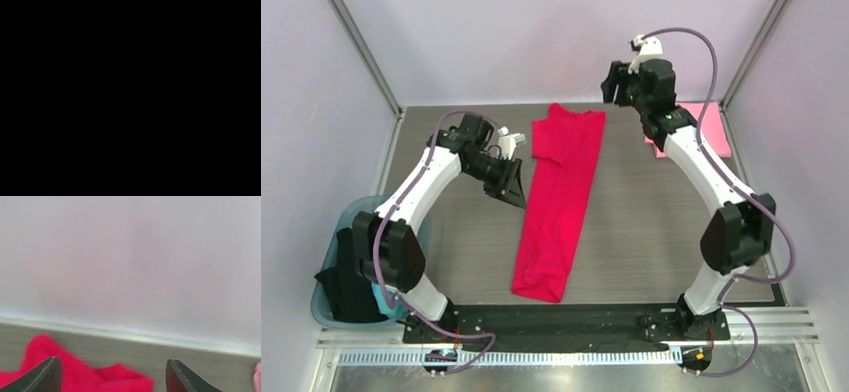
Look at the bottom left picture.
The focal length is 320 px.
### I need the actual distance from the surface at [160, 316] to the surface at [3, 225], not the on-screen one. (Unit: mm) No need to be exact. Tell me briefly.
Approximately 238 mm.

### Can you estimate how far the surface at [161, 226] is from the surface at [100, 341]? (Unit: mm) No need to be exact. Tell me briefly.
Somewhere around 211 mm.

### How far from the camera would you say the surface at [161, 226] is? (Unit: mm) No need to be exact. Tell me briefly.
Maybe 356 mm.

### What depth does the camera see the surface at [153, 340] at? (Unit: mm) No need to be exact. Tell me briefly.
About 485 mm.

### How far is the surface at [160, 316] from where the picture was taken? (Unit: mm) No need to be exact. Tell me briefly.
That's 462 mm.

